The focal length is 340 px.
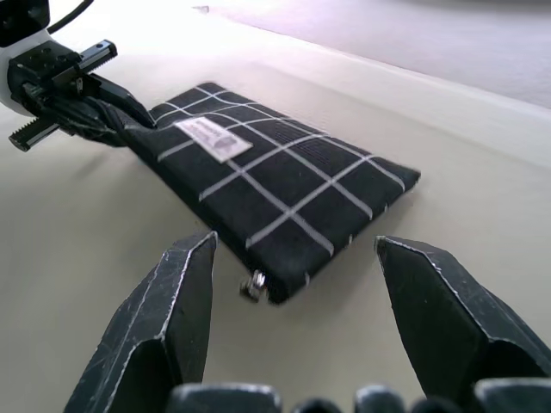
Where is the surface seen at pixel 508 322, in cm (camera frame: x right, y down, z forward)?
(4.2, 2.1, 6.0)

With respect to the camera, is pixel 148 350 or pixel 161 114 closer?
pixel 148 350

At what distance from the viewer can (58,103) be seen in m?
0.24

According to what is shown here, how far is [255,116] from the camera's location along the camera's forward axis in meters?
0.25

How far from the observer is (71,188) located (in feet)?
0.88

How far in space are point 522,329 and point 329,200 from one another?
12.7 cm

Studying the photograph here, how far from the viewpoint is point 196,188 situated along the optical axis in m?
0.19

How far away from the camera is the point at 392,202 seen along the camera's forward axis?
18.7cm

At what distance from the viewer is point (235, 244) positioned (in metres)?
0.17

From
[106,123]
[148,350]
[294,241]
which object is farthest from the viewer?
[106,123]

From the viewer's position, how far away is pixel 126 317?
0.201 feet

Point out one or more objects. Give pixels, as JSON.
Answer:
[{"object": "metal zipper slider", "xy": [251, 286]}]

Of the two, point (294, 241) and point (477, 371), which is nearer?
point (477, 371)

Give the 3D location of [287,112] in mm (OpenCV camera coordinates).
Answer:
(13, -73, 264)

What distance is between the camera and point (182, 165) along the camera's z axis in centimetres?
20.2

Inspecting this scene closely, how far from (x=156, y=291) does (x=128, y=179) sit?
21.7 centimetres

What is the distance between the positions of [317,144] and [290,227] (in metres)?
0.07

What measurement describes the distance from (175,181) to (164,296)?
0.14 m
